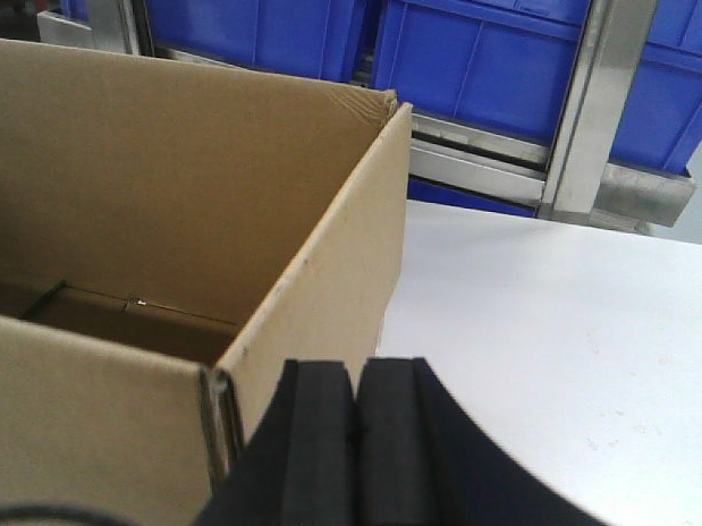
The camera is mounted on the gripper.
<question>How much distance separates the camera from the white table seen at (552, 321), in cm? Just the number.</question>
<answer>58.3</answer>
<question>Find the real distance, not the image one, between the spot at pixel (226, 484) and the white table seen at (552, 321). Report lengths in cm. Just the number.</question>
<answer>55.5</answer>
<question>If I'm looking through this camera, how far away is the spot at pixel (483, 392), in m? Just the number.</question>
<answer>0.505</answer>
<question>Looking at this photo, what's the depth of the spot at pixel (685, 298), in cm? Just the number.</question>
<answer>62.0</answer>
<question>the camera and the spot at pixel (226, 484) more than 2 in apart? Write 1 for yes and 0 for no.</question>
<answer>1</answer>
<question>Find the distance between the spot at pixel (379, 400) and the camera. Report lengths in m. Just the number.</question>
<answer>0.096</answer>
